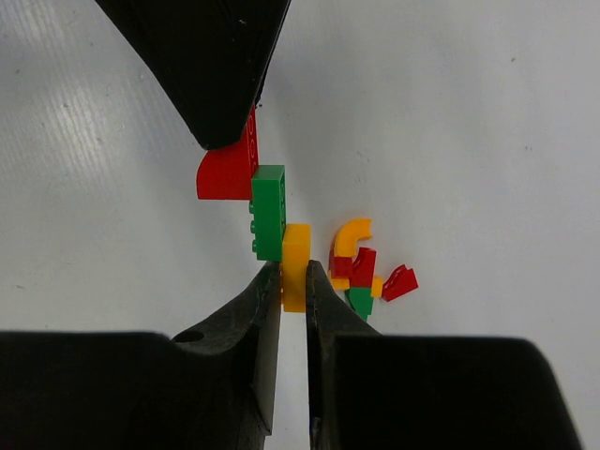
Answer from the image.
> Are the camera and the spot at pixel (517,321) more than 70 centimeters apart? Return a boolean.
False
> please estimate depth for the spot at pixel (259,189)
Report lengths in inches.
Around 4.9 inches.
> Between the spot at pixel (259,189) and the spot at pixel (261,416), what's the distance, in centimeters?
Straight line: 6.8 centimeters.
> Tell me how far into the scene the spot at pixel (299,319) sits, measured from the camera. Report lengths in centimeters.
The spot at pixel (299,319) sits about 31.4 centimeters away.
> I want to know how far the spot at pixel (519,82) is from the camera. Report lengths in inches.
13.2 inches or so.
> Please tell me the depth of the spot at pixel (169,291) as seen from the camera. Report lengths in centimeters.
I'd estimate 28.6 centimeters.
